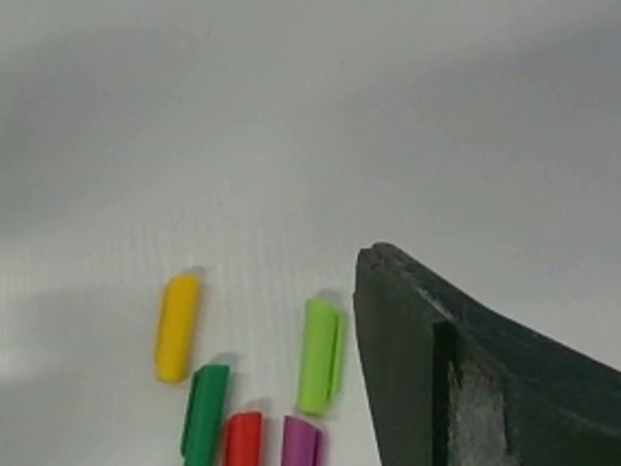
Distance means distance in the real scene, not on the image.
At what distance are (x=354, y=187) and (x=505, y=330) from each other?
250 millimetres

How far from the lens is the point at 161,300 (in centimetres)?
34.6

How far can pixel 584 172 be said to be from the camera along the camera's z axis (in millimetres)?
348

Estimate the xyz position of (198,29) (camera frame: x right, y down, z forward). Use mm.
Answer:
(-51, -92, 382)

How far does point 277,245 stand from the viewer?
351 mm

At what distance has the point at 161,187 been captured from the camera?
0.362 metres

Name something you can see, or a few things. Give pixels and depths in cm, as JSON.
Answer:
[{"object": "caps", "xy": [207, 420], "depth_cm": 32.6}]

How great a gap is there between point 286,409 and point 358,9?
0.564 feet

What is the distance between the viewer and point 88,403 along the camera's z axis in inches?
13.37

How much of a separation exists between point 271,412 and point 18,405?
0.335 feet

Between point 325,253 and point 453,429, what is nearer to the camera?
point 453,429

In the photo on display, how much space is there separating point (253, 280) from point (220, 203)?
36mm

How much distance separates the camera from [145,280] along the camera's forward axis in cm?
35.1

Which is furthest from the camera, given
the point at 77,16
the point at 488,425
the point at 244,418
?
the point at 77,16

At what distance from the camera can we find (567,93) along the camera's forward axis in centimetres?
35.7

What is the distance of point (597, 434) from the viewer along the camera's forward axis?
7.4 centimetres

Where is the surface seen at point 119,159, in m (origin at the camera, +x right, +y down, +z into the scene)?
(-0.083, -0.032, 0.368)

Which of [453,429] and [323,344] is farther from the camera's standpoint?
[323,344]
